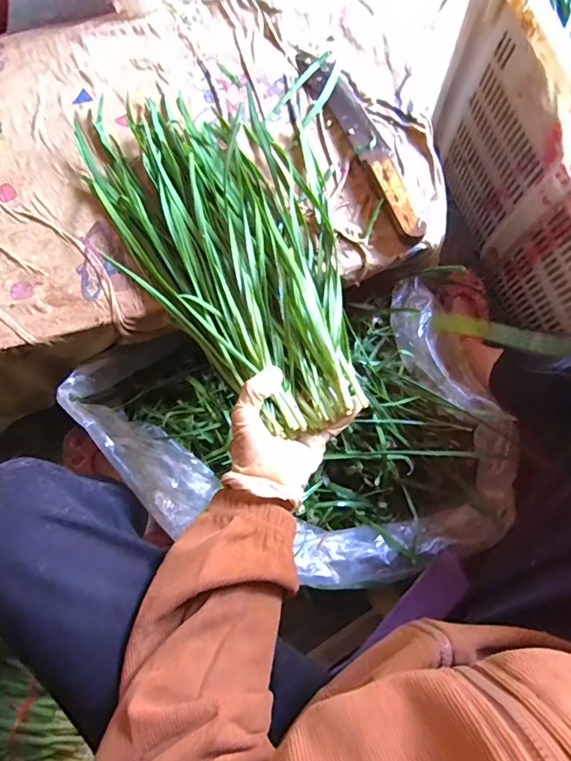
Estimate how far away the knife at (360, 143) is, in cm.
52.6
